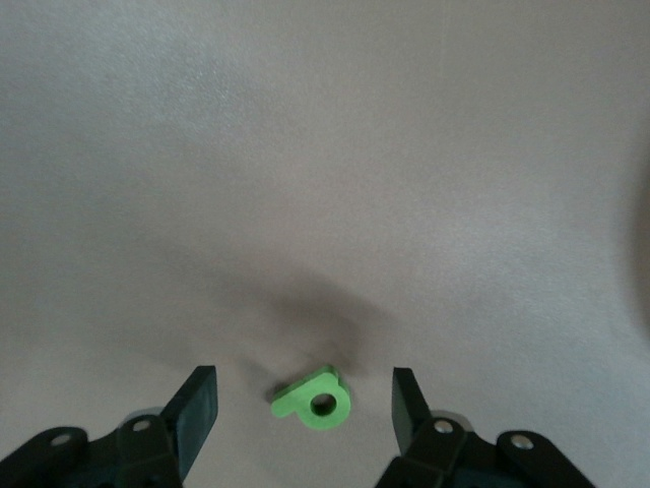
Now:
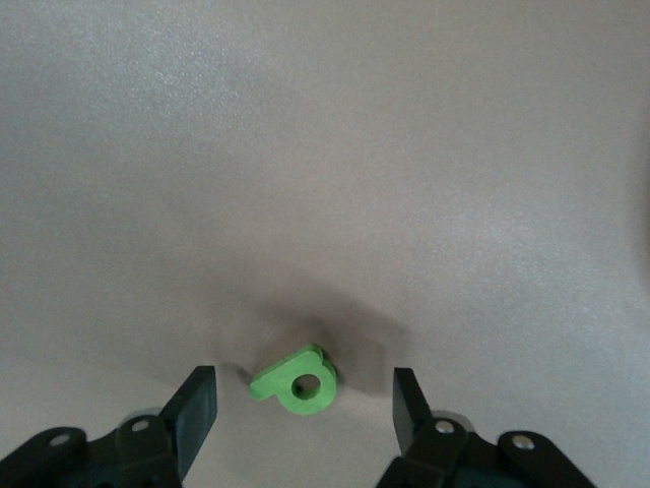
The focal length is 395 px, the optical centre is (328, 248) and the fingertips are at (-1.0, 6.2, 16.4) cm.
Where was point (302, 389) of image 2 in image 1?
[320, 407]
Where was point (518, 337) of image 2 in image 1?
[513, 335]
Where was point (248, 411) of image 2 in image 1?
[268, 425]
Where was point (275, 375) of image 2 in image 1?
[295, 394]
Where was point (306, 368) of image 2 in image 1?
[323, 388]
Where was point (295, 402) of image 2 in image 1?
[313, 418]
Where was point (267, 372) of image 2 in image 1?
[288, 391]
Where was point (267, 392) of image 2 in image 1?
[288, 410]
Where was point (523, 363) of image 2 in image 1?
[519, 360]
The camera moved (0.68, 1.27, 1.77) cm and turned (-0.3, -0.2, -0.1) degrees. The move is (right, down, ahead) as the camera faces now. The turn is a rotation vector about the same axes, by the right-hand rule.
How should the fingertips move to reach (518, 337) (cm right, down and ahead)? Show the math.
In image 1: (513, 335)
Lens distortion: small
Without the rotation = (513, 335) rotated by (0.3, 0.2, 0.1) degrees = (514, 333)
Disparity in x = 514 - 518 = -4 px, too small to triangulate
Estimated depth ~ 15.7 cm
Right of the camera = (x - centre x) * depth / focal length = (518 - 328) * 15.7 / 395 = 7.6 cm
Down from the camera = (y - centre y) * depth / focal length = (337 - 248) * 15.7 / 395 = 3.5 cm
Offset = (right, down, depth) - fingertips = (7.6, 3.5, 15.7) - (-1.0, 6.2, 16.4) = (8.6, -2.7, -0.7) cm
Between the fingers? no
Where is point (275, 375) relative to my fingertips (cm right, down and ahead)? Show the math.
In image 1: (295, 394)
Lens distortion: small
Without the rotation = (295, 394) rotated by (0.3, 0.2, 0.1) degrees = (296, 392)
Disparity in x = 296 - 275 = 21 px
Pixels from centre = 296 - 328 = -32 px
Depth = (focal length * move right - pixels from centre * move ahead) / disparity = (395 * 0.68 - (-32) * 1.77) / 21 = (268.6 - (-56.64)) / 21 = 325.24 / 21 = 15.5 cm
Right of the camera = (x - centre x) * depth / focal length = (275 - 328) * 15.5 / 395 = -2.1 cm
Down from the camera = (y - centre y) * depth / focal length = (375 - 248) * 15.5 / 395 = 5.0 cm
Offset = (right, down, depth) - fingertips = (-2.1, 5.0, 15.5) - (-1.0, 6.2, 16.4) = (-1.1, -1.2, -0.9) cm
Between the fingers? maybe
